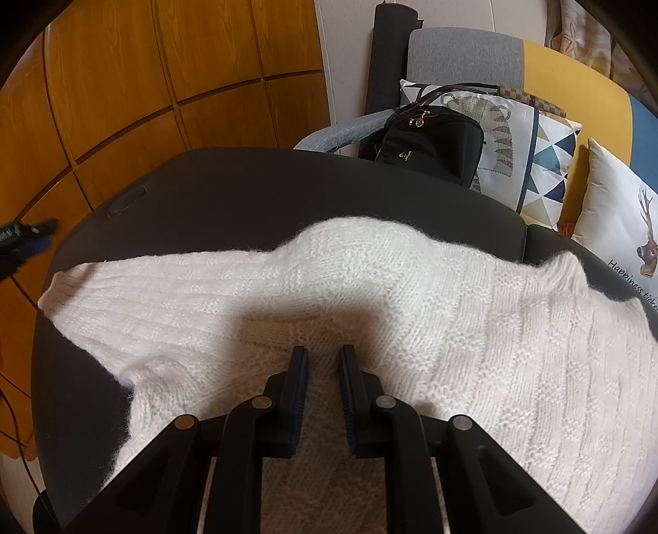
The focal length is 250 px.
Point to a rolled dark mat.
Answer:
[386, 54]

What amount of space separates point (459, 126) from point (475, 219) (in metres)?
0.349

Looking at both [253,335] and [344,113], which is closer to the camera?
[253,335]

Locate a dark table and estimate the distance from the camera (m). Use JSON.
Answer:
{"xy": [255, 192], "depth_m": 0.298}

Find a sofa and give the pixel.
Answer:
[576,69]

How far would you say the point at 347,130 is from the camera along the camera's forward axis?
0.513 m

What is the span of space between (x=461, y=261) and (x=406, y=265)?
0.041 m

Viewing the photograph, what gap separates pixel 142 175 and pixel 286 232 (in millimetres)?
684

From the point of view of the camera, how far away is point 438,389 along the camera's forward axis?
0.310 ft

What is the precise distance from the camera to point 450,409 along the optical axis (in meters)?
0.088

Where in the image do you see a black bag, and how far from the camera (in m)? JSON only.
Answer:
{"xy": [432, 143], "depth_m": 0.464}

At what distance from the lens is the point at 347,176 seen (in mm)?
292

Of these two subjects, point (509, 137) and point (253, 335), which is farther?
point (509, 137)

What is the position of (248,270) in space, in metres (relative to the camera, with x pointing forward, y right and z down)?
(0.171, -0.053, -0.011)

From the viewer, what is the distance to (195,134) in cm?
67.1

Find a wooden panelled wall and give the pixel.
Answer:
[144,74]

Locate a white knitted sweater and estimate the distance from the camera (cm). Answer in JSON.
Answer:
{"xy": [411, 296], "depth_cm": 12.4}

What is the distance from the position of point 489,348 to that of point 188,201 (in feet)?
1.297

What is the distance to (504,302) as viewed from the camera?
0.119 metres

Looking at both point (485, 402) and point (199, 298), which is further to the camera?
point (199, 298)

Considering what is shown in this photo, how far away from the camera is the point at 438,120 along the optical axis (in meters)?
0.435

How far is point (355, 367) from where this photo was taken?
0.096 meters

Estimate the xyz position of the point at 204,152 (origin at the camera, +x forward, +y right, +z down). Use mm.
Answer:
(530, -306, -342)
